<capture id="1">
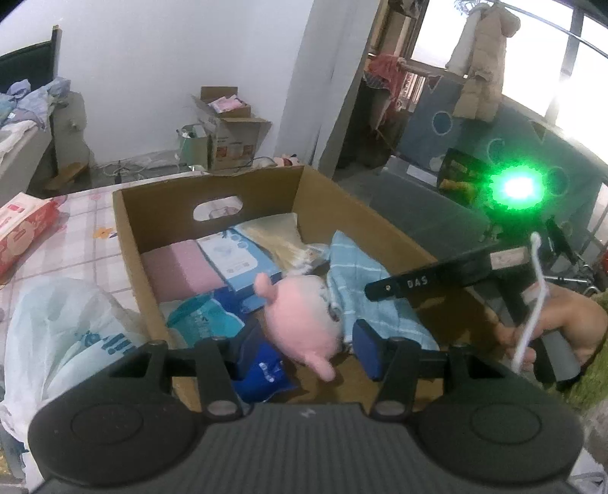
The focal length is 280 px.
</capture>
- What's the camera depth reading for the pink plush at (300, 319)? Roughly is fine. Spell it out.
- ten inches
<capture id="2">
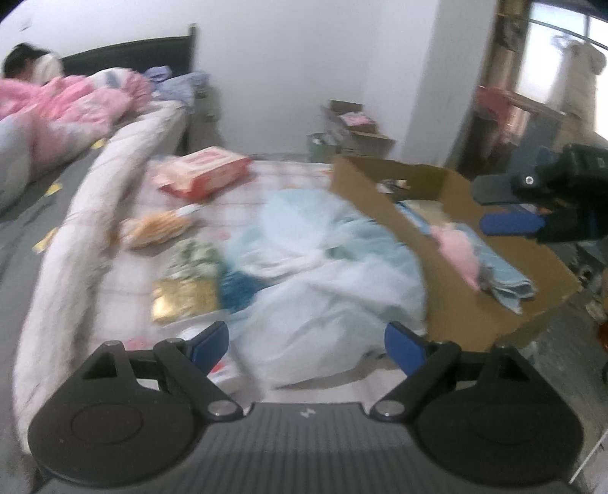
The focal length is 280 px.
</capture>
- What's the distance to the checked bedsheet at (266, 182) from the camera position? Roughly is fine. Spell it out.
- twenty-three inches
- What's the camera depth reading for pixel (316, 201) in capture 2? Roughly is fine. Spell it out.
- twelve inches
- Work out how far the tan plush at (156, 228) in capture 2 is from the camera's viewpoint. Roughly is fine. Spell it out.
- fourteen inches
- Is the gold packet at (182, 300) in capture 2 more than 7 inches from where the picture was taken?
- yes
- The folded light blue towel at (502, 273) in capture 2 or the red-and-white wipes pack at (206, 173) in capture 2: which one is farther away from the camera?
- the red-and-white wipes pack
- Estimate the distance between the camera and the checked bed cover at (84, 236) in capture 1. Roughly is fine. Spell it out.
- thirteen inches
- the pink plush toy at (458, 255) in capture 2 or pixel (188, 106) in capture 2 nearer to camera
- the pink plush toy at (458, 255) in capture 2
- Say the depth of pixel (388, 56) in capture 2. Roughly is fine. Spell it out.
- sixty inches
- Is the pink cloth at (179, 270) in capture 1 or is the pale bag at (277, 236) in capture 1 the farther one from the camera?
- the pale bag
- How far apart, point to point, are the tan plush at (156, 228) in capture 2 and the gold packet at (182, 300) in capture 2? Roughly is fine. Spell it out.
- six inches
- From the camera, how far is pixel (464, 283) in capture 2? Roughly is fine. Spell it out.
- nine inches
